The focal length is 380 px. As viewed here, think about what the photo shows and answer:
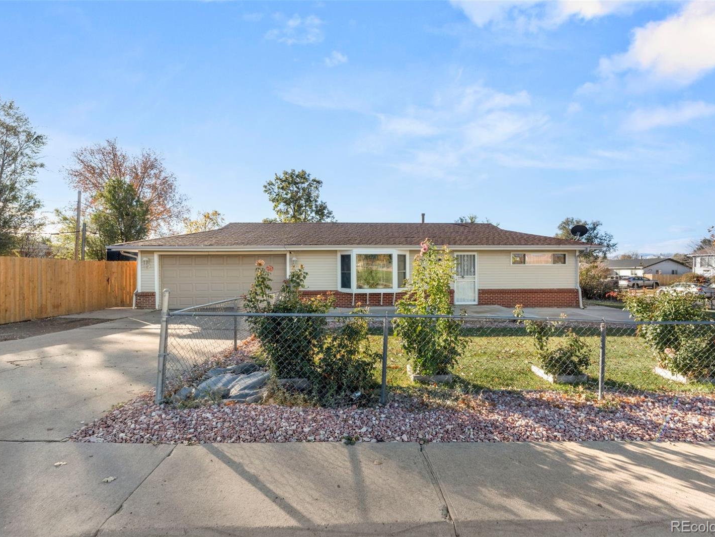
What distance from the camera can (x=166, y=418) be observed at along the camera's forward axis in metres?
3.56

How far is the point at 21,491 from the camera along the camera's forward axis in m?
2.46

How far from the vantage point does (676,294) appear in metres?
5.36

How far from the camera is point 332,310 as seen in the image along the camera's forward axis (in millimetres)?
5267

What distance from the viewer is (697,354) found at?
504 cm

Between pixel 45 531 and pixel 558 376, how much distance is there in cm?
541

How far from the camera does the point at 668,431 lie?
138 inches

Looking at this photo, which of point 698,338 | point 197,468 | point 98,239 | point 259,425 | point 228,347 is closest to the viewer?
point 197,468

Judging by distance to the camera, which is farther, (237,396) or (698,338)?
(698,338)

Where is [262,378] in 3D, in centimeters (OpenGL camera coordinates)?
(-116, -135, -462)

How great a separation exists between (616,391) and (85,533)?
532 cm

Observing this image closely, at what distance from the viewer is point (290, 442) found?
3.21m

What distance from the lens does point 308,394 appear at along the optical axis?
13.8 feet

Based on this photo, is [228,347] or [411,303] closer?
[411,303]

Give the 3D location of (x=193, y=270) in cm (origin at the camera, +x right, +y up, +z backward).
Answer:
(-603, -9, -1376)

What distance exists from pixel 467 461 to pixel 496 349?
15.2 feet

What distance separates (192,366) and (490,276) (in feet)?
39.0

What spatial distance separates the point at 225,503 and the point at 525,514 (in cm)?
186

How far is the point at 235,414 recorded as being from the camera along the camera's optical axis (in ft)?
12.0

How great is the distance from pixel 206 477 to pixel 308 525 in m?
0.92

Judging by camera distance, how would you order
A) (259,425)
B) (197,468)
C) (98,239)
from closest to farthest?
(197,468) → (259,425) → (98,239)

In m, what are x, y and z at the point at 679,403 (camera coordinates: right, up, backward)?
(3.48, -1.46, -4.17)

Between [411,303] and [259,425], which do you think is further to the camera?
[411,303]
